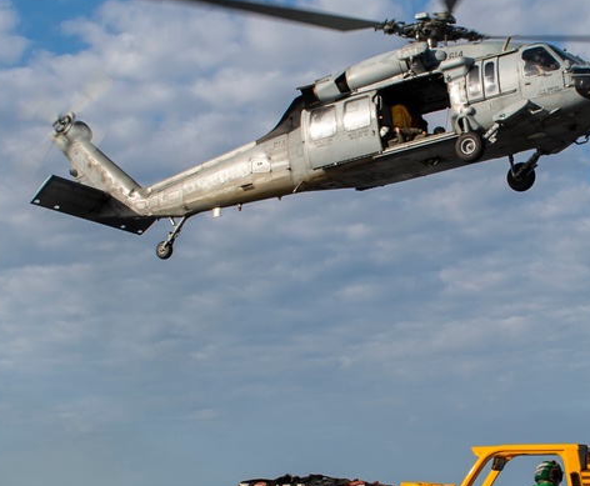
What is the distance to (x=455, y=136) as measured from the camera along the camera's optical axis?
18584mm

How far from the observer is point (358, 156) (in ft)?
63.9

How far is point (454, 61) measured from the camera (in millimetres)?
18984

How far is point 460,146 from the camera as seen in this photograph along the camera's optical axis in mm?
18506

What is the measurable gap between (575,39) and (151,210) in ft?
31.0

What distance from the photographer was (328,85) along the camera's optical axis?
20095 mm

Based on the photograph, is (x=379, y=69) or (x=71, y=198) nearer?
(x=379, y=69)

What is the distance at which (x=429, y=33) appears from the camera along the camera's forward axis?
1919 cm

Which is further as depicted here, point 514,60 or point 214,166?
point 214,166

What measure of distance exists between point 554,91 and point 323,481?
8.79 metres

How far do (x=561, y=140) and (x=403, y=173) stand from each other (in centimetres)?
284

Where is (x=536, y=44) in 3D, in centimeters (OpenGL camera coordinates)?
(393, 323, -1848)

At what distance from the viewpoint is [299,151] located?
800 inches

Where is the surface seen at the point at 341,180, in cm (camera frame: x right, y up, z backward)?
(84, 110, -2023)

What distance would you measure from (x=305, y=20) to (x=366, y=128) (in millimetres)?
2402

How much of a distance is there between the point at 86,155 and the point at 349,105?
25.7 ft

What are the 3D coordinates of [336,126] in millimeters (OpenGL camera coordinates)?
(730, 1990, -19696)

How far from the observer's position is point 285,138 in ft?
67.8

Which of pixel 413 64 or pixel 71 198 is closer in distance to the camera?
pixel 413 64

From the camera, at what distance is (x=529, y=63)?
18.2m

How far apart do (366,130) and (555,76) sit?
3295mm
